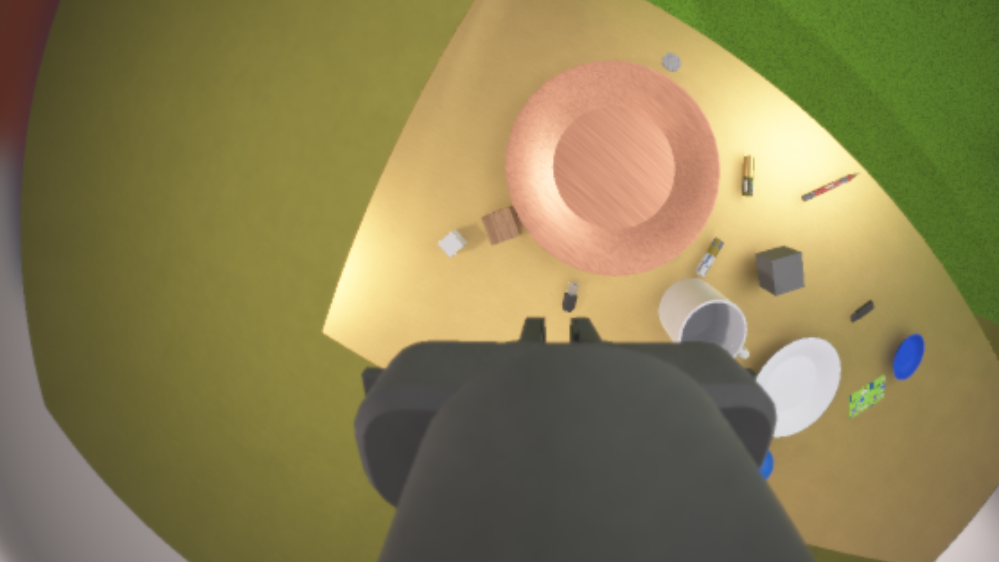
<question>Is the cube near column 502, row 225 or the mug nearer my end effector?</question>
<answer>closer: the cube</answer>
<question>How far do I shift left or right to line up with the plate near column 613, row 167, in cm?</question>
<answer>That's 8.3 cm right.</answer>
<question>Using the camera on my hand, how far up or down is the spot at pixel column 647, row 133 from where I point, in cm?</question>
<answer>The spot at pixel column 647, row 133 is 11.4 cm up.</answer>
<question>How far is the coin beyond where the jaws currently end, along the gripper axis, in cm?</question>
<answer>Looks like 32.4 cm.</answer>
